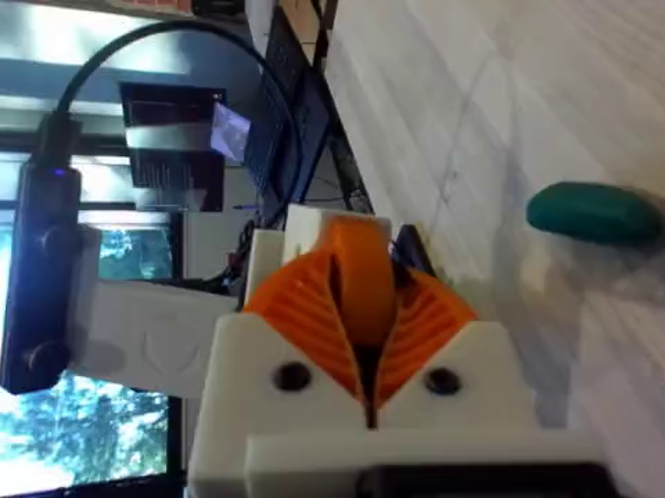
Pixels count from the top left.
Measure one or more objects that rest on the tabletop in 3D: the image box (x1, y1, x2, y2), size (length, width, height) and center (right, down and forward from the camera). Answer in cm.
- green oblong object: [526, 183, 665, 246]; [7.2, 2.8, 3.0]; [13.9, -1.9, 25.7] cm

